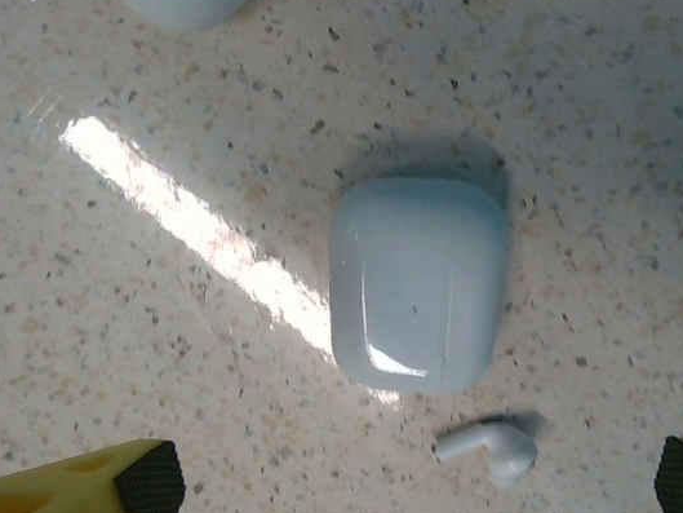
the charging case_width ... 0.045 meters
range the charging case at (416, 286) to the speckled tabletop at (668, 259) ... 0.075 meters
deeper object, the charging case vs the white earbud ... the white earbud
